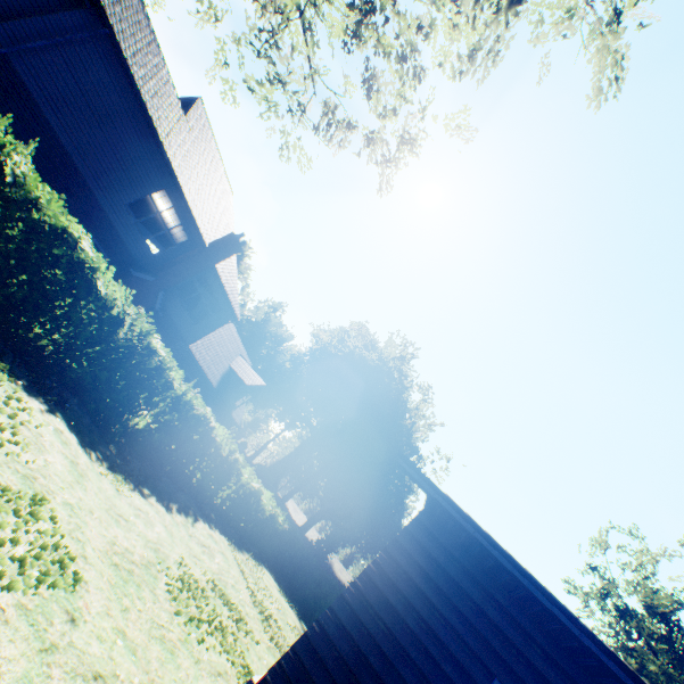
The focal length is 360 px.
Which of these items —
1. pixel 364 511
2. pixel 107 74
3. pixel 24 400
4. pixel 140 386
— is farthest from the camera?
pixel 364 511

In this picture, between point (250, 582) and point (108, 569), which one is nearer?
point (108, 569)

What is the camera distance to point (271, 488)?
134 feet

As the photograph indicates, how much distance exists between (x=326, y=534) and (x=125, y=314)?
3151cm

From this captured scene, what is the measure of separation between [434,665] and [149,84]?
20558 mm

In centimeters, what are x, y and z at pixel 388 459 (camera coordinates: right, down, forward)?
(659, 1653, 5071)

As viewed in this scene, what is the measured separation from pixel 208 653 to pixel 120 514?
3.22 m

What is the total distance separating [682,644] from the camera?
945 inches

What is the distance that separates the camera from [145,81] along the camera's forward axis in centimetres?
1512

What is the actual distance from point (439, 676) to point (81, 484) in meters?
6.53

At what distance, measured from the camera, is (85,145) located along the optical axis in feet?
48.3

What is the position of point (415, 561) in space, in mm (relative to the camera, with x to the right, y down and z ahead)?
(1172, 3475, 5660)

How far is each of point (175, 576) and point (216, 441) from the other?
6561 mm

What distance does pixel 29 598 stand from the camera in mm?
3657

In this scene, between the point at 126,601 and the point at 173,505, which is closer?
the point at 126,601

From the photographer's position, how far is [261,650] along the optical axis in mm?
9909

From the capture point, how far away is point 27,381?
7223 millimetres

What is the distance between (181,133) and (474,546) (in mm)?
20649

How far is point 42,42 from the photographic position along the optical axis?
1252cm

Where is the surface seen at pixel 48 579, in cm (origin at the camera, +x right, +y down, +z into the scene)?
(-318, 259, 398)

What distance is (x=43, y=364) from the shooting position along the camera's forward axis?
8.63 metres

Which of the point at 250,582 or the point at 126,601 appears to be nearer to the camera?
the point at 126,601

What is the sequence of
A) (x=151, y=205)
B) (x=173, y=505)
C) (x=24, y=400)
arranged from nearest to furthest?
(x=24, y=400) → (x=173, y=505) → (x=151, y=205)
